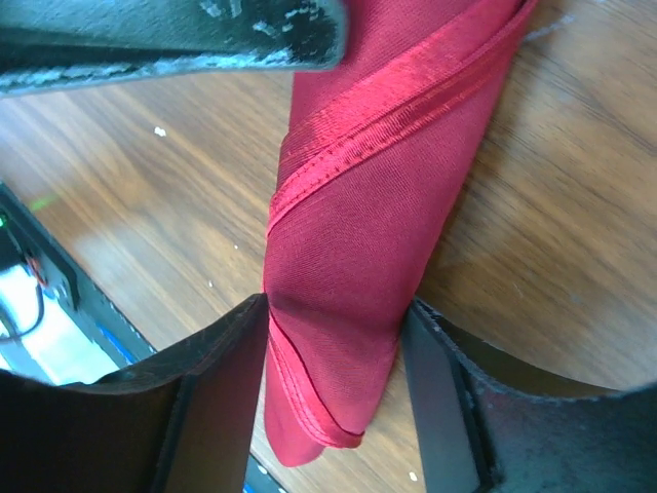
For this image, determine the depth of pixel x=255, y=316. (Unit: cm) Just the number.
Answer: 13
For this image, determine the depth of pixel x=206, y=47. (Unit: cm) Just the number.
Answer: 8
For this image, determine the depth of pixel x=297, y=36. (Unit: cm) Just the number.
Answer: 8
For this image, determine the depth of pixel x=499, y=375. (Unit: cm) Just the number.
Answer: 7
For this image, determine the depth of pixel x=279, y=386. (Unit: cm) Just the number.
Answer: 16
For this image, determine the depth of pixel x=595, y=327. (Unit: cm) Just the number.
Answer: 11
